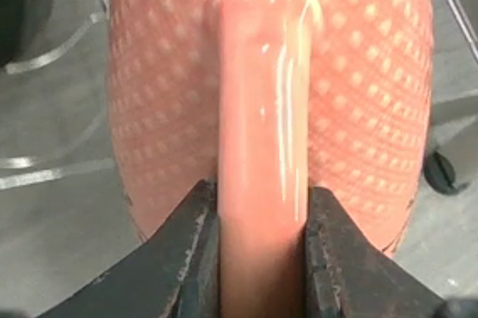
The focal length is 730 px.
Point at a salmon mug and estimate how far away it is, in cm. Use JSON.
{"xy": [275, 26], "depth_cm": 11.8}
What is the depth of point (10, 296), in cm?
27.0
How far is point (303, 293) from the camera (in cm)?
11.7
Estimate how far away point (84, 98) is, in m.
0.32
